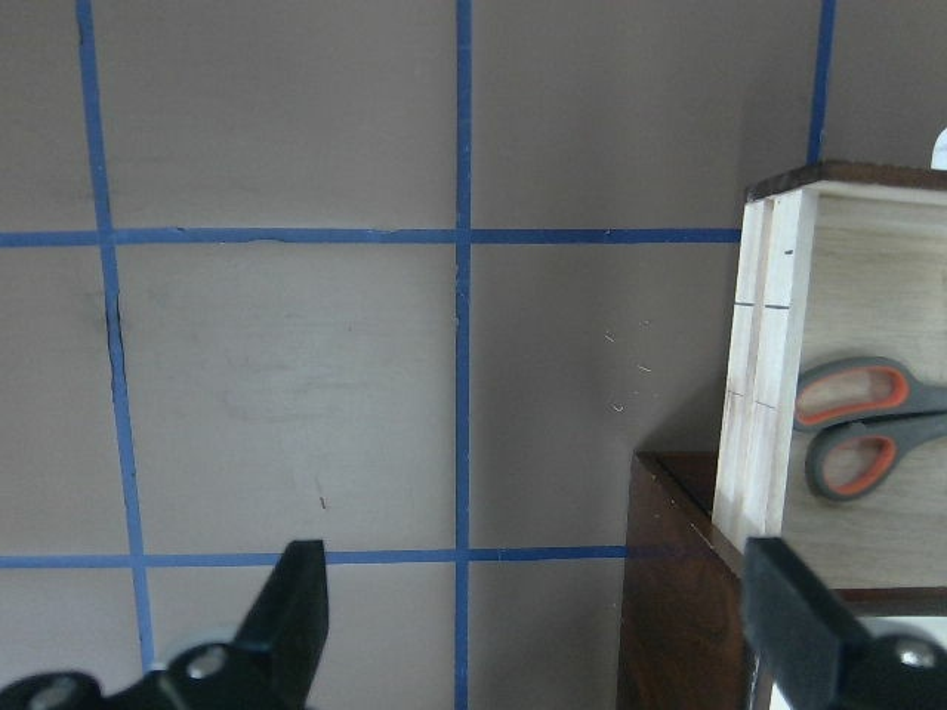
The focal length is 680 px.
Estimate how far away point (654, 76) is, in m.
0.460
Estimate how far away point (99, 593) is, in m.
0.497
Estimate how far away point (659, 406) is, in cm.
49.4
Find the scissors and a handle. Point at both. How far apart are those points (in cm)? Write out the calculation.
Scissors: at (869, 410), depth ≈ 38.3 cm
Handle: at (853, 457), depth ≈ 39.3 cm
Difference in the image plane ≈ 2.8 cm
Depth difference = 39.3 − 38.3 = 1.0 cm
Straight-line distance = √(difference in the image plane² + depth difference²) = √(2.8² + 1.0²) = 3.0 cm
